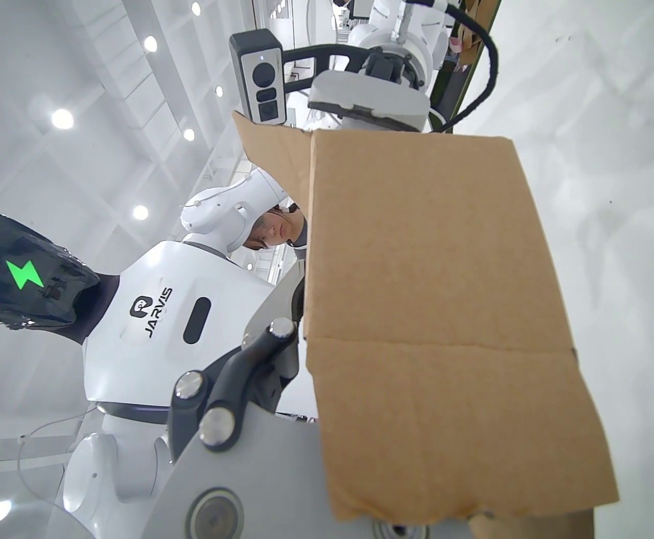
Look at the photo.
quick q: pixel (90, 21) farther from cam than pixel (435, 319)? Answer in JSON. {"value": true}
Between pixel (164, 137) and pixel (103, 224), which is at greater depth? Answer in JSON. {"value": "pixel (164, 137)"}
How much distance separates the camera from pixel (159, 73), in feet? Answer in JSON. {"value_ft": 14.2}
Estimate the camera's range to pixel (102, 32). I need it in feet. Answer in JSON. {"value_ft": 10.4}
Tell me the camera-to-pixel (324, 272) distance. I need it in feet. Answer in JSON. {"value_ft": 0.2}
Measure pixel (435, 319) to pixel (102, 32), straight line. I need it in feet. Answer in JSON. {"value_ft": 18.2}
